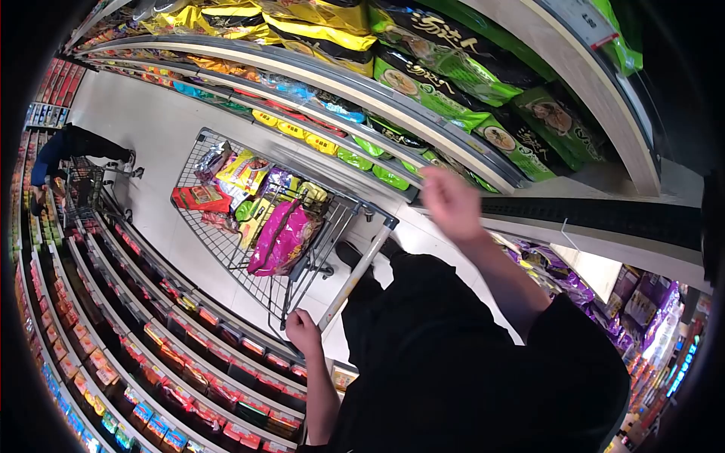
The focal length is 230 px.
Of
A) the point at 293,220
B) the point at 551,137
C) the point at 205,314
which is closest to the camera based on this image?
the point at 551,137

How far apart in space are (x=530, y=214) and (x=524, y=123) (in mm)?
185

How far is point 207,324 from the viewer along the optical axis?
1.260m

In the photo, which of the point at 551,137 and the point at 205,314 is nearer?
the point at 551,137

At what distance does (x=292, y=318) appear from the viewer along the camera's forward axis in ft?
1.906

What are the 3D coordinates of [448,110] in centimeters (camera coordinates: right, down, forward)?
(13.6, -19.2, 32.8)

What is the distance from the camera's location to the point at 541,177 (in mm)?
349

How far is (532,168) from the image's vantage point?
345 mm

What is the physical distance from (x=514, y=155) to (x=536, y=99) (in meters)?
0.164

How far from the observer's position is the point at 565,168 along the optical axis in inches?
11.23

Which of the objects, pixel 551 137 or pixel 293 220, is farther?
pixel 293 220

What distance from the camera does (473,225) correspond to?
0.348 meters

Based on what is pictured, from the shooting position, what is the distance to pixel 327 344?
1517mm

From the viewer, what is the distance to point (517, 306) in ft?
1.158

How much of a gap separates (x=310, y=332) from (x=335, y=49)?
622 mm

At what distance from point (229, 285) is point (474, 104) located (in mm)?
1759

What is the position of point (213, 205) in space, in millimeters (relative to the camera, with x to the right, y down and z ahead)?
(-615, -91, 791)

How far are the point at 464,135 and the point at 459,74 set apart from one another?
0.576 ft

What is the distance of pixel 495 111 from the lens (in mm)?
287

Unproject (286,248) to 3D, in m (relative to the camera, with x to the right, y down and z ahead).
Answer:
(-0.236, 0.061, 0.669)

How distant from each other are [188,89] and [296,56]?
128.3cm

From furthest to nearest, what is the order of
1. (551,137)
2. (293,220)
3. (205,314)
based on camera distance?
(205,314) > (293,220) > (551,137)
